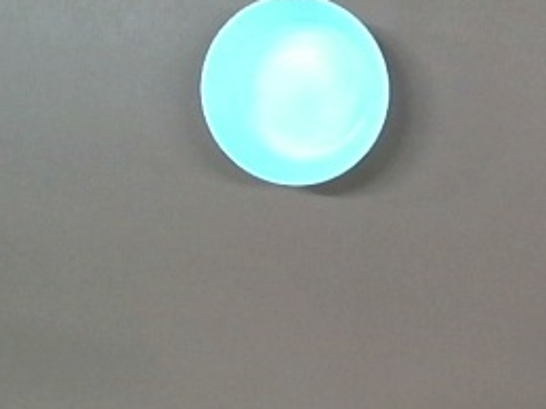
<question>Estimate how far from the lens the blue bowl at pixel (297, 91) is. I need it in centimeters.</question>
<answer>That's 55.5 centimeters.</answer>
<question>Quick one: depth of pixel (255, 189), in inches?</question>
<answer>22.5 inches.</answer>
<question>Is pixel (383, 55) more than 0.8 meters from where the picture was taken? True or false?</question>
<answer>False</answer>
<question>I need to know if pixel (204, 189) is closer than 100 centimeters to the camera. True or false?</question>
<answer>True</answer>
